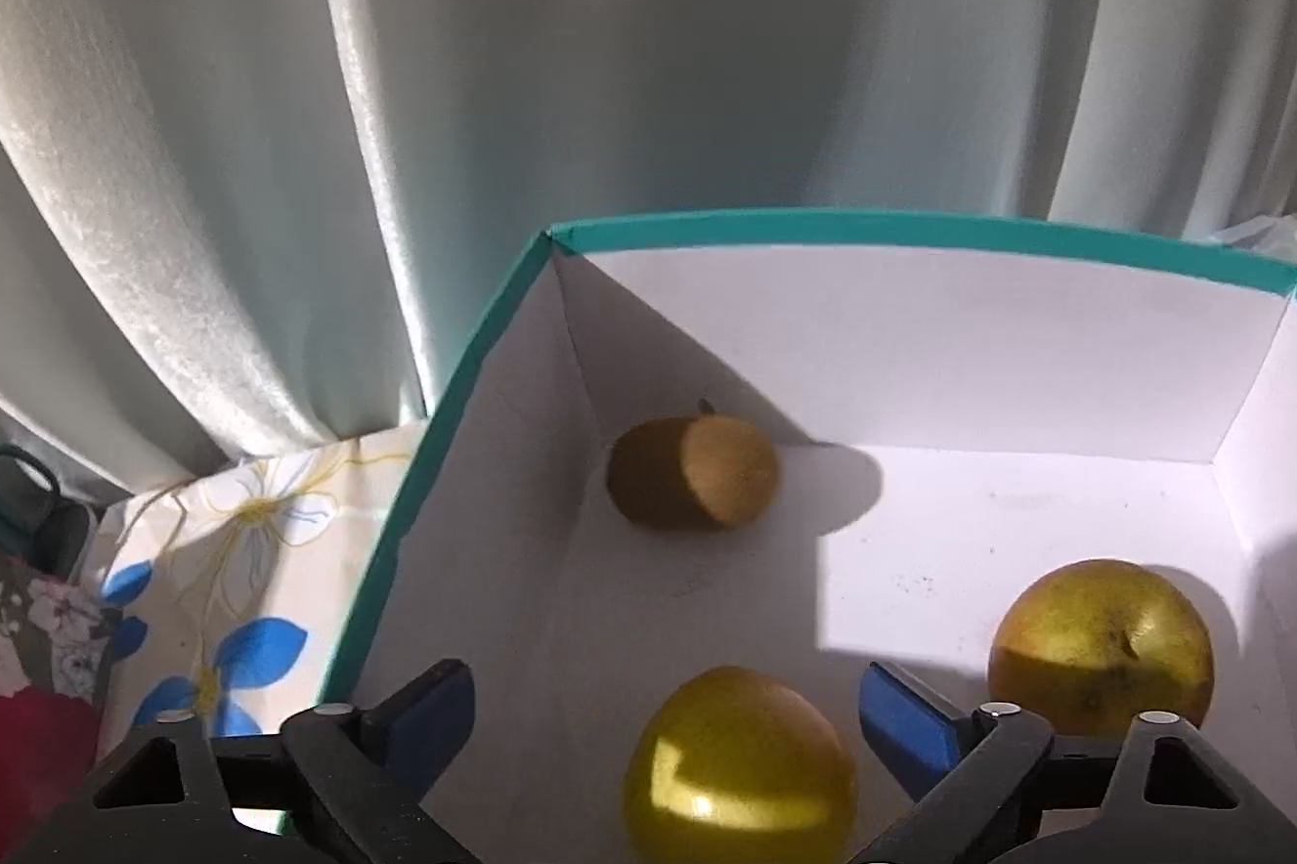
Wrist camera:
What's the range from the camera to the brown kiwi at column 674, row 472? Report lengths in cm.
25.0 cm
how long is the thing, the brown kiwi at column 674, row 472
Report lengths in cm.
6.3 cm
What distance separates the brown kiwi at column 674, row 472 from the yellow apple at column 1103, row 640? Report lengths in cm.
14.8 cm
